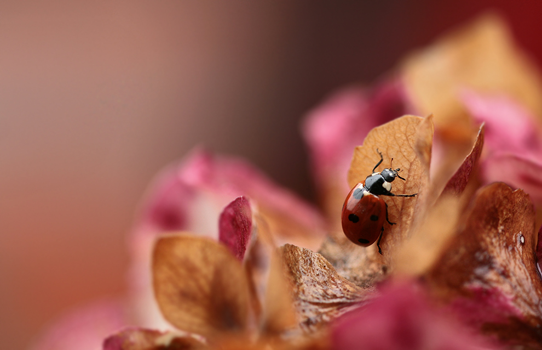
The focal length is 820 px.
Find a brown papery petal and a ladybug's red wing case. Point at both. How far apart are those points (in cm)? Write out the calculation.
Brown papery petal: at (400, 209), depth ≈ 6.2 cm
Ladybug's red wing case: at (363, 218), depth ≈ 6.3 cm
Offset across the image ≈ 0.3 cm
Depth offset = 6.3 - 6.2 = 0.1 cm
Straight-line distance = sqrt(offset across the image^2 + depth offset^2) = sqrt(0.3^2 + 0.1^2) = 0.3 cm
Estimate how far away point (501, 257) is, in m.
0.060
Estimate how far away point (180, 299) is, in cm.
6.8
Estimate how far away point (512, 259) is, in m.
0.061
